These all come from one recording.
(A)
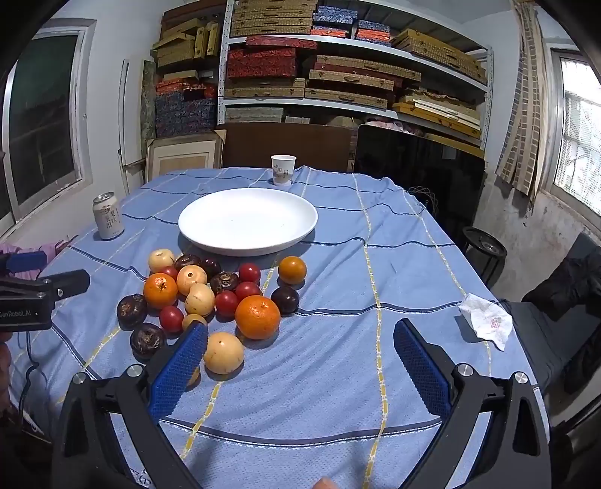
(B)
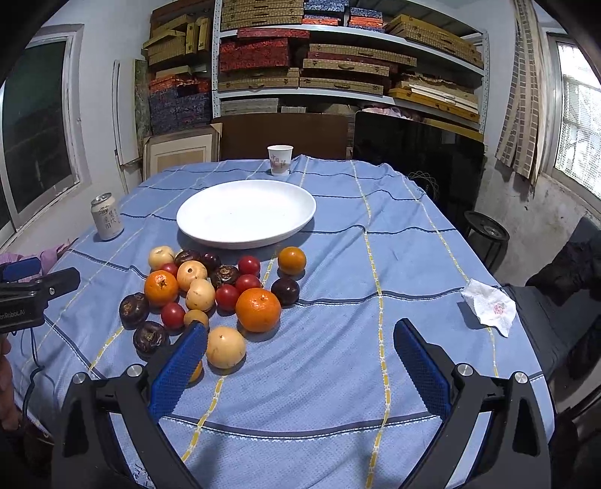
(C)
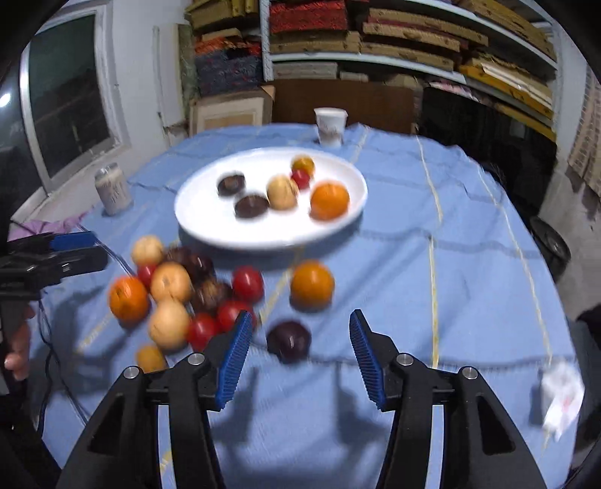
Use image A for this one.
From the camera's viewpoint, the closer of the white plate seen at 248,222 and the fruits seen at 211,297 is the fruits.
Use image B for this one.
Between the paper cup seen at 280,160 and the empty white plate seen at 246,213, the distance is 25.6 cm.
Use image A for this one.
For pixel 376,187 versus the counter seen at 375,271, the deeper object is pixel 376,187.
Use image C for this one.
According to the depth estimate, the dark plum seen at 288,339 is 15.4 cm from the camera.
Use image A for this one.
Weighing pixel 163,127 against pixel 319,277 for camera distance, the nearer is pixel 319,277.
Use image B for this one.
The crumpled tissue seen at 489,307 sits 22.5 cm from the camera.
